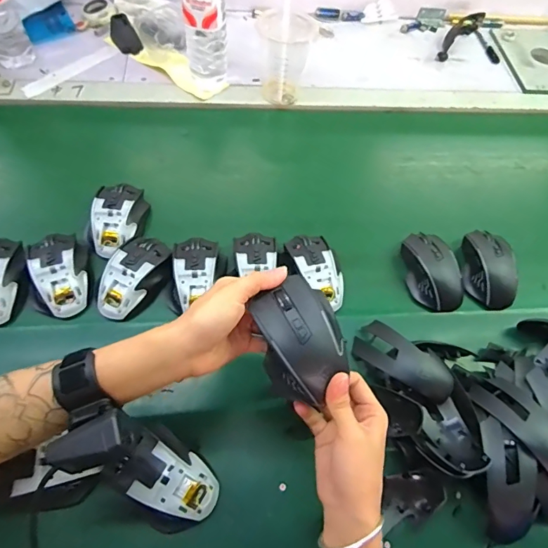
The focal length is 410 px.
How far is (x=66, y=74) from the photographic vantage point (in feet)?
2.39

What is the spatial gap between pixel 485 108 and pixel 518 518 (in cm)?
67.1

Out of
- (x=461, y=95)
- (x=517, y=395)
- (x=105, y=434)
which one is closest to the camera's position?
(x=105, y=434)

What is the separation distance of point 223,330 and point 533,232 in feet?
1.79

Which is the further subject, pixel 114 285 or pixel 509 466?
pixel 114 285

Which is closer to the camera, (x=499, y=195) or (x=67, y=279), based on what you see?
(x=67, y=279)

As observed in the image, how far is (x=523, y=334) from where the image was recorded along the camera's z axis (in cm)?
54.5

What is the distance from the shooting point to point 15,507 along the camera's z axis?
37.2 centimetres

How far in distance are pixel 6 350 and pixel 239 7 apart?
0.75 meters

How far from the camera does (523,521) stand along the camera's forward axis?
40.8 centimetres

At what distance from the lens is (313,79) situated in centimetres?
76.4

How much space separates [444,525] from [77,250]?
528 mm

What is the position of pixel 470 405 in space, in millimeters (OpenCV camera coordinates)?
(217, 145, 455)

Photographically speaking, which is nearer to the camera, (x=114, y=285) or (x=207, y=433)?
(x=207, y=433)

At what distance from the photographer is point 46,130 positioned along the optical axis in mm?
692

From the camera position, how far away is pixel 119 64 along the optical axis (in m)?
0.75

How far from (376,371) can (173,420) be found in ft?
0.79

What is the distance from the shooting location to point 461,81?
792 millimetres

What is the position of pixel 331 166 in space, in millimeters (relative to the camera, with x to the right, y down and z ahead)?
(96, -180, 690)

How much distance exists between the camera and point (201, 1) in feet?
1.98

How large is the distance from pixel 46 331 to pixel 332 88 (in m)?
0.62

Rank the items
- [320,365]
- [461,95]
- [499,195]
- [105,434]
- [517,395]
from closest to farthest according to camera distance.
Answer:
[105,434] < [320,365] < [517,395] < [499,195] < [461,95]

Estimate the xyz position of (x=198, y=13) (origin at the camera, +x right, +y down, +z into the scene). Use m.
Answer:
(-0.114, -0.392, 0.621)
